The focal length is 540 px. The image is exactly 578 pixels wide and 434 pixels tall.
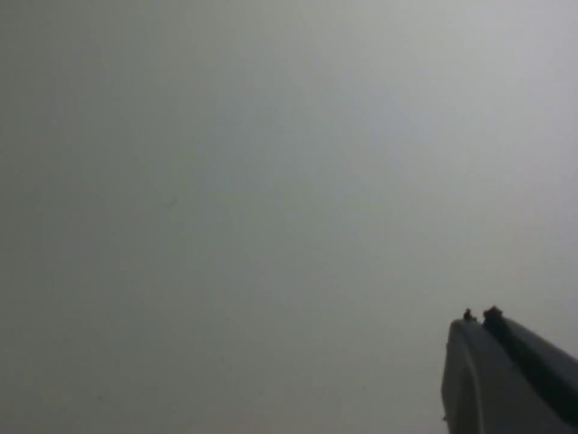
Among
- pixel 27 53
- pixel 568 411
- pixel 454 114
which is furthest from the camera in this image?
pixel 454 114

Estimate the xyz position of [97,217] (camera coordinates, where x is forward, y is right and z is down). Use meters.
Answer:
(0.374, -0.133, 0.000)

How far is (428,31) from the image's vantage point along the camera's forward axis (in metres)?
0.401

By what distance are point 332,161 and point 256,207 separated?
64 millimetres

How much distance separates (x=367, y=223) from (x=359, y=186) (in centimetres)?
2.8

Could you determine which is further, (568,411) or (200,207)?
(200,207)

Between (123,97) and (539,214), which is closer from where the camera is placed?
(123,97)

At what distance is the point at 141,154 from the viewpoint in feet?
1.231

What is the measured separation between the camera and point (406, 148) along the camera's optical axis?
1.326 ft

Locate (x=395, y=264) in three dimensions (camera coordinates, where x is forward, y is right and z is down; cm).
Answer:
(41.0, 7.9, 3.5)

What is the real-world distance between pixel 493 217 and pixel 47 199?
0.322 m

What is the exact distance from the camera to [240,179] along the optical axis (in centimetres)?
38.7

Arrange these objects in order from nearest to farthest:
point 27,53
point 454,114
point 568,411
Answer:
point 568,411
point 27,53
point 454,114

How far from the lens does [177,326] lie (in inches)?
15.29

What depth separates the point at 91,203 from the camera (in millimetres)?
373

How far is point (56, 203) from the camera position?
0.369 meters

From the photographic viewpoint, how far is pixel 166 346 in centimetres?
38.8

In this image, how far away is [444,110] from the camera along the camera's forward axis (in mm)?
407

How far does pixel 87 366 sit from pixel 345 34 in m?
0.297

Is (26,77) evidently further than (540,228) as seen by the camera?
No

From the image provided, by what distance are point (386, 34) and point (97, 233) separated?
0.247 metres

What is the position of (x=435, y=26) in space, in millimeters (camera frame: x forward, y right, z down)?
(401, 105, -136)

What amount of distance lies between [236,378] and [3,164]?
22.0 cm
